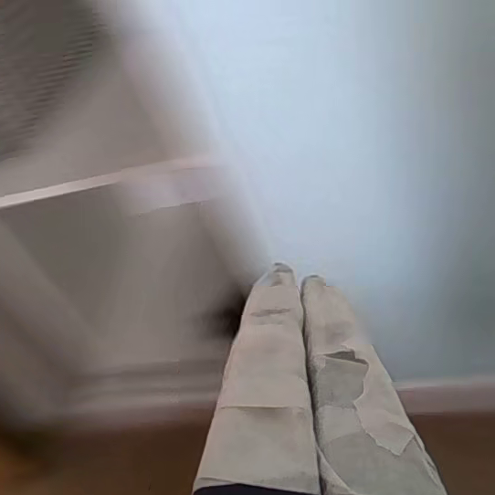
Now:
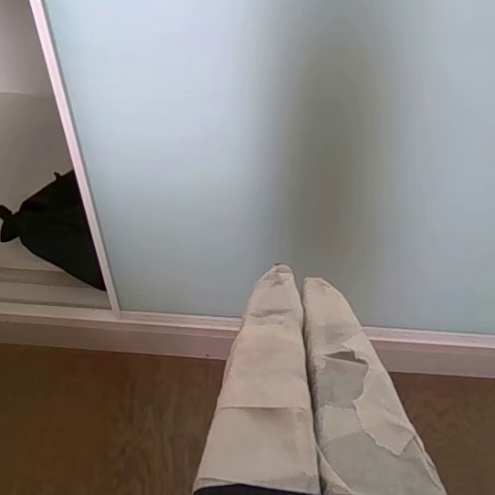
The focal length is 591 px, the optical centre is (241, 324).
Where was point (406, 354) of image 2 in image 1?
out of view
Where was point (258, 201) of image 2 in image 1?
[417, 289]
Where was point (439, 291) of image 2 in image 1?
out of view
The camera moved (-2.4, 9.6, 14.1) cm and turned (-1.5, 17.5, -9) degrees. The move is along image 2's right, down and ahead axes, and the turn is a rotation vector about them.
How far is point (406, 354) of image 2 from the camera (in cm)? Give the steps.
In image 1: out of view, so can't triangulate
Depth ≈ 89.5 cm
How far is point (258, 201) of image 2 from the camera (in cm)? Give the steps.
In image 1: (417, 289)
Lens distortion: small
With the camera's turn undone = (417, 289) rotated by (1.5, -17.5, 9) degrees = (237, 288)
Disparity in y = 288 - 201 = 87 px
Pixels from centre = 288 - 324 = -36 px
Depth = (focal length · move down - pixels from centre · move ahead) / disparity = (591 · 9.6 - (-36) · 14.1) / 87 = (5673.6 - (-507.6)) / 87 = 6181.2 / 87 = 71.0 cm
